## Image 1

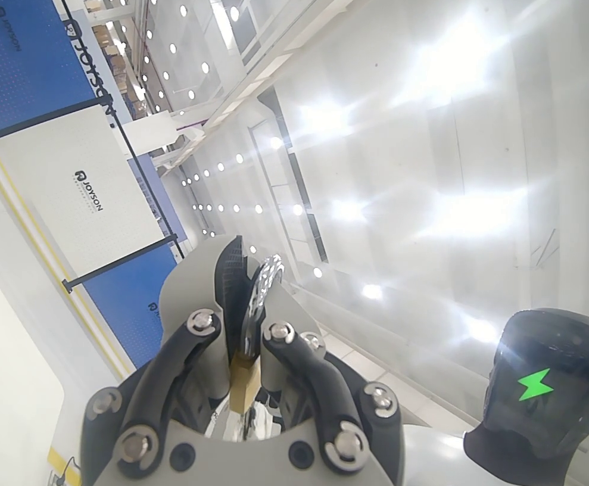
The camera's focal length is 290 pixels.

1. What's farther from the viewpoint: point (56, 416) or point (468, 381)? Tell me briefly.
That would be point (468, 381).
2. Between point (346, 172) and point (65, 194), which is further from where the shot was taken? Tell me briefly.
The farther one is point (346, 172).
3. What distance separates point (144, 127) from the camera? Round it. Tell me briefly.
Around 23 ft.
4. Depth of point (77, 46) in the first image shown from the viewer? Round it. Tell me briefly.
Roughly 8 ft.
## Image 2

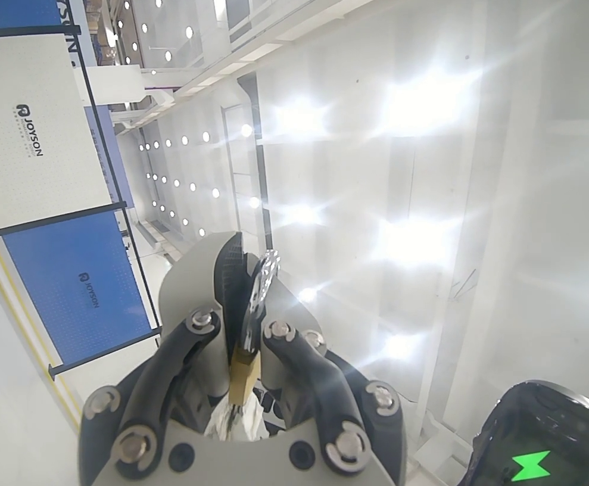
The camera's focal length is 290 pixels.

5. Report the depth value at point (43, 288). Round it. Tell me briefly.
Depth: 7 ft.
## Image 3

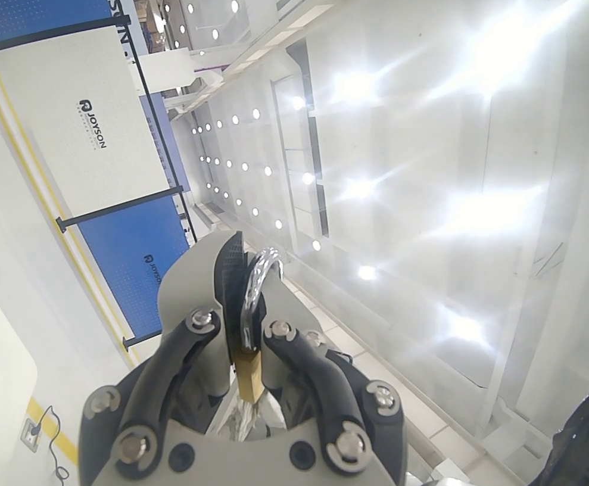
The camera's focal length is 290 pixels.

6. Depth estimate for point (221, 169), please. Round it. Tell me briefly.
33 ft, roughly.
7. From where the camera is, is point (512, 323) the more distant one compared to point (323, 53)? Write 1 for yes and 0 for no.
0
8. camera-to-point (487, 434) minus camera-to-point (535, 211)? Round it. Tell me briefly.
I'd say 5 ft.
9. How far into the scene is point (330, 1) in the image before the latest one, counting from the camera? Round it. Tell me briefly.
Its depth is about 14 ft.
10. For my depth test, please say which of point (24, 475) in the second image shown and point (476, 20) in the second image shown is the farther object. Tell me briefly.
Probably point (476, 20) in the second image shown.
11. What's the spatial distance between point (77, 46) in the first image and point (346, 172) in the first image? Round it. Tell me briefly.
Roughly 16 ft in a straight line.
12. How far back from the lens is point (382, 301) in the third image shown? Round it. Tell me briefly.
23 ft.
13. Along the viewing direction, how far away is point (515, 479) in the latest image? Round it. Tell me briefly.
16 ft or so.
